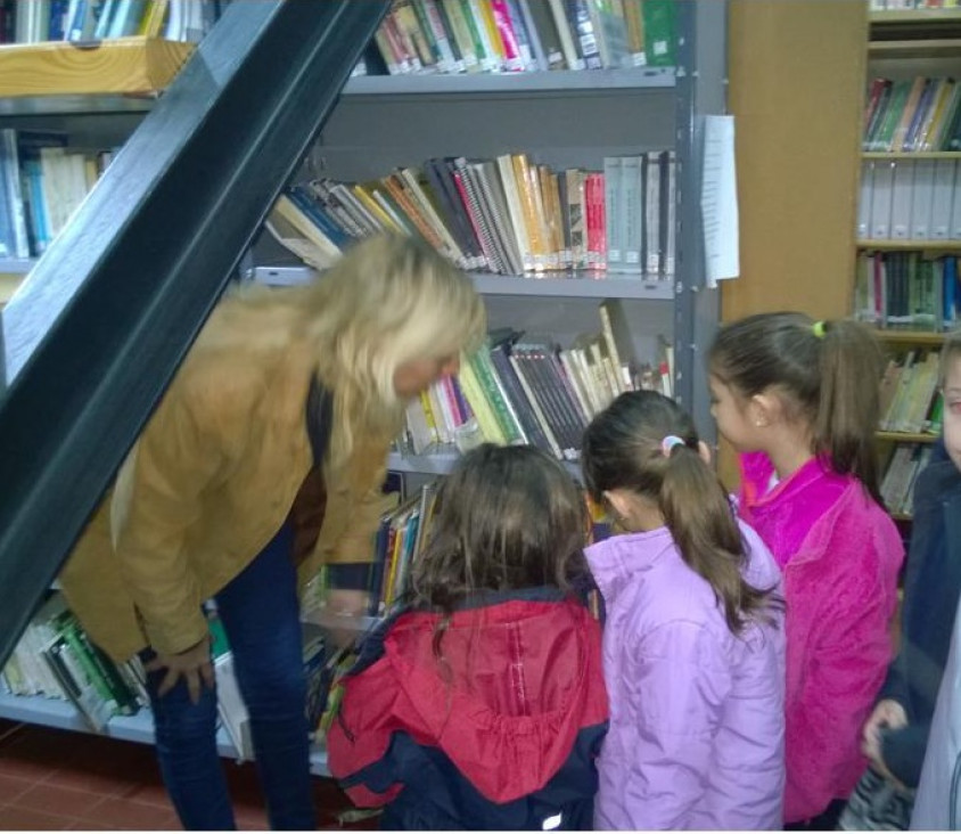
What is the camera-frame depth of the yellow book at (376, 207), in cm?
196.1
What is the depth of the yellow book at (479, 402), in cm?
197.3
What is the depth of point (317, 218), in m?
1.989
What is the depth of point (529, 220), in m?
1.885
